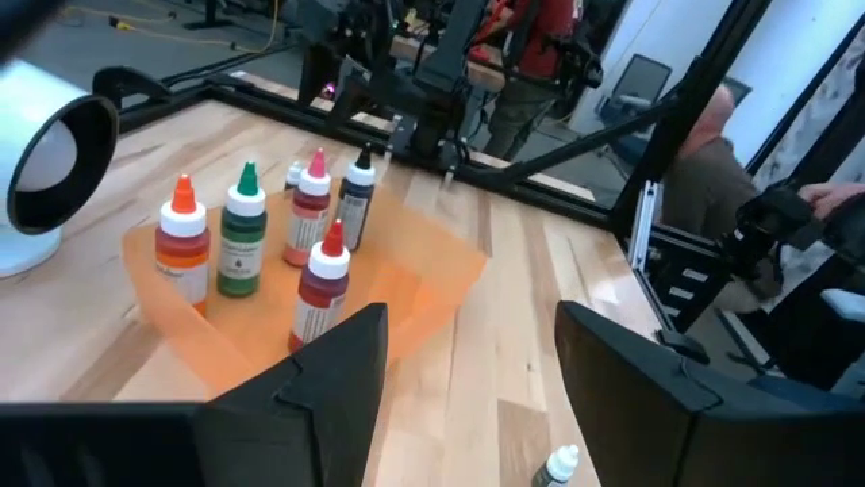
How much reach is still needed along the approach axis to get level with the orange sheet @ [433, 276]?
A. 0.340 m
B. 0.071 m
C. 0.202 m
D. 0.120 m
A
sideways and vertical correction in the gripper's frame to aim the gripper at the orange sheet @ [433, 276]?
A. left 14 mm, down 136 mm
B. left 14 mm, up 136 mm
A
